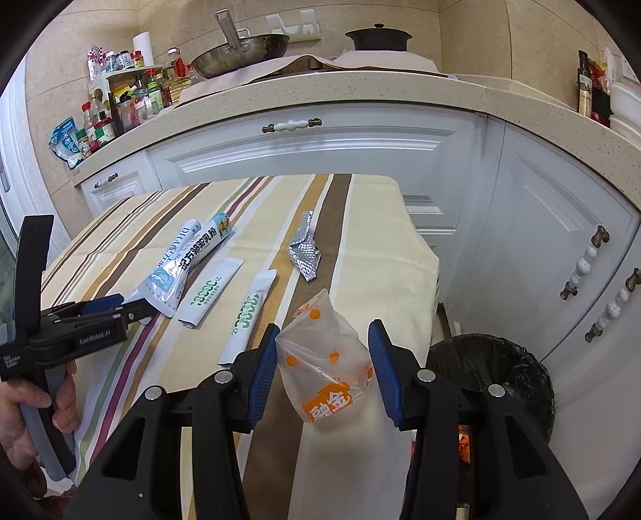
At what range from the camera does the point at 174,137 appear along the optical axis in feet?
1.44

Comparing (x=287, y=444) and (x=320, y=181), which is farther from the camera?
(x=320, y=181)

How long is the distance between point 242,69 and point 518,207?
71.7cm

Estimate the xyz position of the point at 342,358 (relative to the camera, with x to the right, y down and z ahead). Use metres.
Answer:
(0.009, 0.043, 0.112)

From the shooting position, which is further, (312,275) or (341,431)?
(312,275)

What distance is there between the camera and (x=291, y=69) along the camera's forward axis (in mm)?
391

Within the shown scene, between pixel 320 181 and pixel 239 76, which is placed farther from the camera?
pixel 239 76

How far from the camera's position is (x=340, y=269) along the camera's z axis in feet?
0.72

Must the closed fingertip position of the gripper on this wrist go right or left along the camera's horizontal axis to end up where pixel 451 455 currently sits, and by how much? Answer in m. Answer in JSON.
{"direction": "right", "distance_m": 0.030}

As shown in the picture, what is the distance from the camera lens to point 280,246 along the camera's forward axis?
0.837 ft

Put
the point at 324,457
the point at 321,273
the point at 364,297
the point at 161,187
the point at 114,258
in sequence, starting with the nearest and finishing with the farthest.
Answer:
the point at 324,457 → the point at 364,297 → the point at 321,273 → the point at 114,258 → the point at 161,187

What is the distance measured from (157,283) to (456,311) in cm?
74.9

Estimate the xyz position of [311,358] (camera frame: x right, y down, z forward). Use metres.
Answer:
(-0.006, 0.042, 0.110)

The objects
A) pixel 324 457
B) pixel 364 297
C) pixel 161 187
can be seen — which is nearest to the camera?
pixel 324 457

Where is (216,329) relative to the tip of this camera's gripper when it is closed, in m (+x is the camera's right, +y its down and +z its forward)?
(-0.089, 0.013, 0.053)

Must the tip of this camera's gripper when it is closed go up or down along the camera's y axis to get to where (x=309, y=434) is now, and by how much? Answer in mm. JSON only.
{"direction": "down", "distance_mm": 60}

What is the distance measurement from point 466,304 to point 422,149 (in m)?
0.43

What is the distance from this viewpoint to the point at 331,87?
0.36 m

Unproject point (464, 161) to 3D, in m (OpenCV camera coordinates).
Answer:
(0.317, -0.244, 0.452)

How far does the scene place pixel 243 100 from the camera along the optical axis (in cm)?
38.0

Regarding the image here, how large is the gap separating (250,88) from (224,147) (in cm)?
15.3

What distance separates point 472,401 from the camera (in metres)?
0.06

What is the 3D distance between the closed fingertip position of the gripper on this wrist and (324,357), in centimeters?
1.8

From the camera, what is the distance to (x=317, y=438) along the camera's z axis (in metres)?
0.12

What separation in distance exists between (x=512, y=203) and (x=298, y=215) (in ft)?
1.33

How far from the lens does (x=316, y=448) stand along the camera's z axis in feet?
0.37
